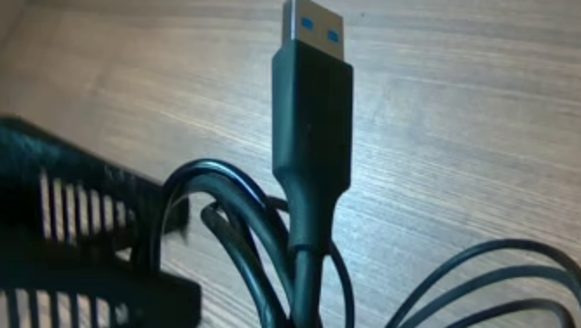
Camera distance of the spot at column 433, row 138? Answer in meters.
0.437 meters

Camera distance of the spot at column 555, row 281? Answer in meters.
0.358 meters

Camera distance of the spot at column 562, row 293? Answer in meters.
0.354 meters

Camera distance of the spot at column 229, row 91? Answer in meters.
0.564 meters

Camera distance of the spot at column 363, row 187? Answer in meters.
0.450 meters

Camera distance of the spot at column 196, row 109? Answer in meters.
0.577 meters

